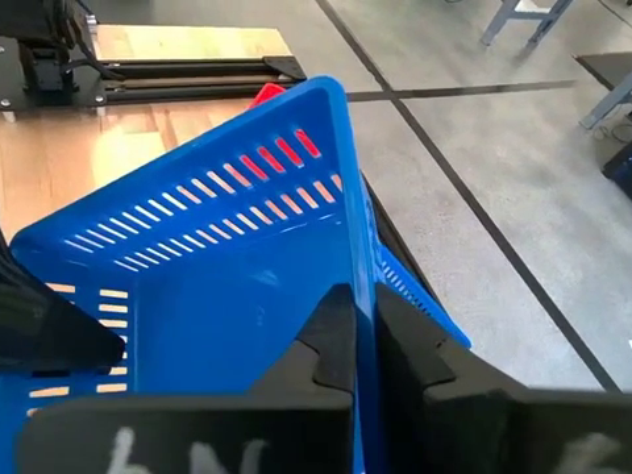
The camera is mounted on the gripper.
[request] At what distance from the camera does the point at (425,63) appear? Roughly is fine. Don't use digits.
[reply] nine feet
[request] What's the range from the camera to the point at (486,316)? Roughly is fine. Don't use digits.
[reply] six feet
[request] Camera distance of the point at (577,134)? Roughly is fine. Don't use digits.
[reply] nine feet
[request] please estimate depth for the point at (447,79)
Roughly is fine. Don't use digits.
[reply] nine feet
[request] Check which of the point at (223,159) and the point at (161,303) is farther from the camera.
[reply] the point at (161,303)
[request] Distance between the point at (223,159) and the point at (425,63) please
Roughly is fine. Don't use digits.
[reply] nine feet
